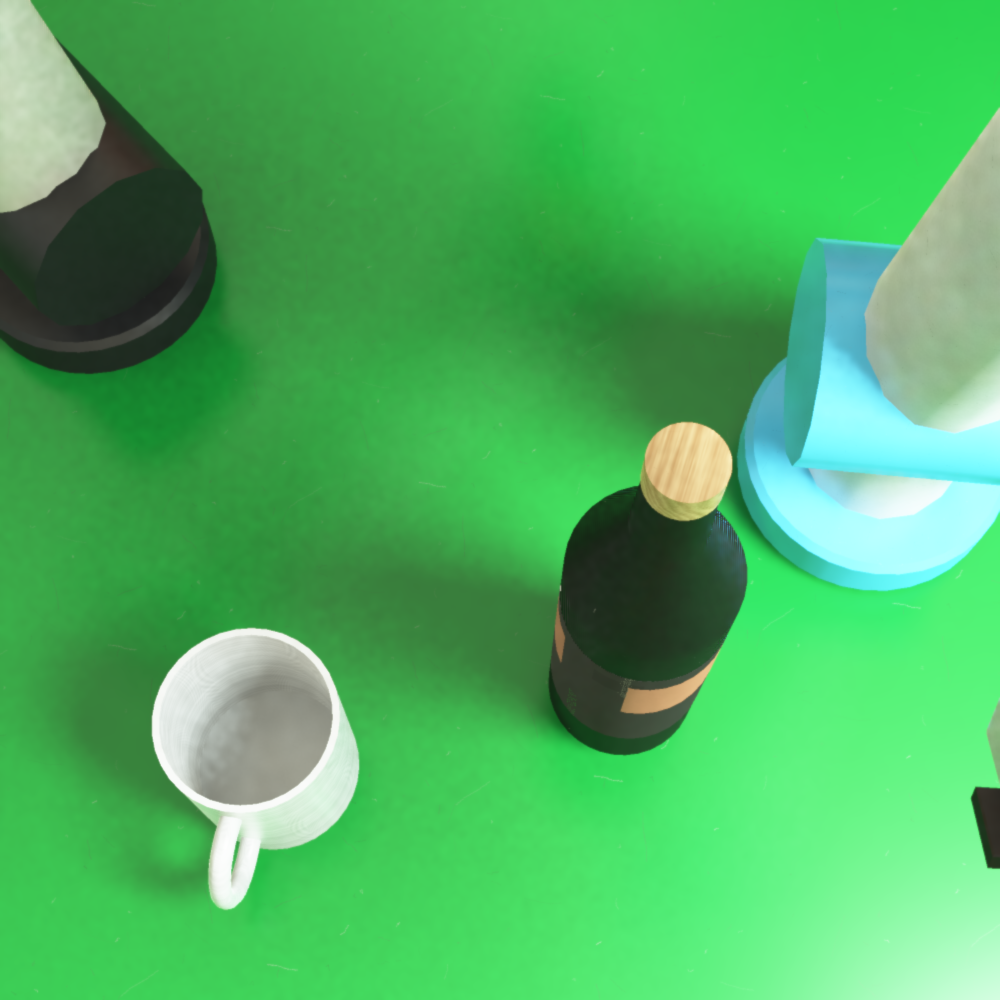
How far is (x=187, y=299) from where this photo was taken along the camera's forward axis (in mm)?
855

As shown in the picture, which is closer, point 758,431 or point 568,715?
point 568,715

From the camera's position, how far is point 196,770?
0.775 metres

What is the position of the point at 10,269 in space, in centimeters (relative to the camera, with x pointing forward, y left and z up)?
(77.6, 24.7, 11.7)

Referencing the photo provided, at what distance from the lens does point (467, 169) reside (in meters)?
0.921

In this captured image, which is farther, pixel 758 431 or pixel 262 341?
pixel 262 341

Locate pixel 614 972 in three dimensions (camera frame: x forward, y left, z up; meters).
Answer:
(0.754, -0.056, -0.232)

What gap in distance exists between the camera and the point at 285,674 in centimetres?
76.7

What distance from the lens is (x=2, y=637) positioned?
0.814m

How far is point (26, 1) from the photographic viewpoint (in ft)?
2.228

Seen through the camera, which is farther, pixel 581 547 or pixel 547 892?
pixel 547 892

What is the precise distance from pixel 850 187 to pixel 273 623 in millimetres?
427

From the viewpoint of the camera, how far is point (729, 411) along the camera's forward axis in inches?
34.00

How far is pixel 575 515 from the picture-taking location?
2.758 feet

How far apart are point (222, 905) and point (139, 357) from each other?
0.320 metres

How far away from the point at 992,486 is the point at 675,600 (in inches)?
11.52

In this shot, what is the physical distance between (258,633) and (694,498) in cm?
26.2

